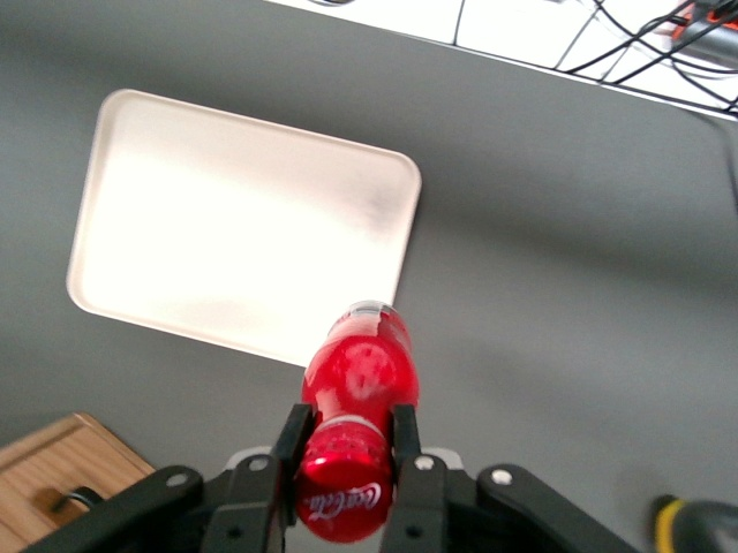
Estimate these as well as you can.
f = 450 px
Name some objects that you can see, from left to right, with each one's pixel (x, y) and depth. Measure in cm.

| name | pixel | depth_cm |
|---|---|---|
| wooden box | [37, 471] | 45.3 |
| white rectangular tray | [238, 232] | 52.3 |

